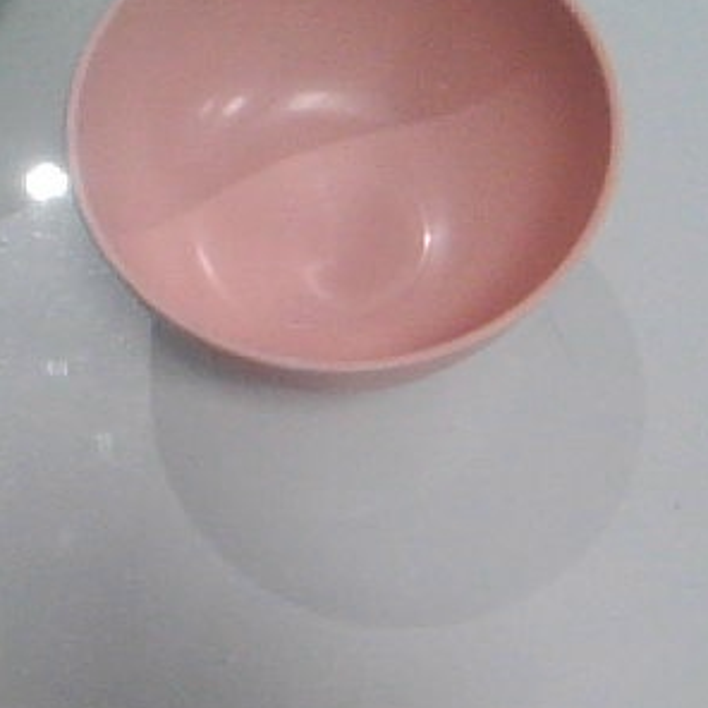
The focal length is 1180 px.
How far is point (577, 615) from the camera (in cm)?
31.1
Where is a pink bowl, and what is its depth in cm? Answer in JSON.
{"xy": [343, 159], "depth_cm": 33.7}
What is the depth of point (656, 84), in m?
0.357
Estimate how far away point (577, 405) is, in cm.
32.8
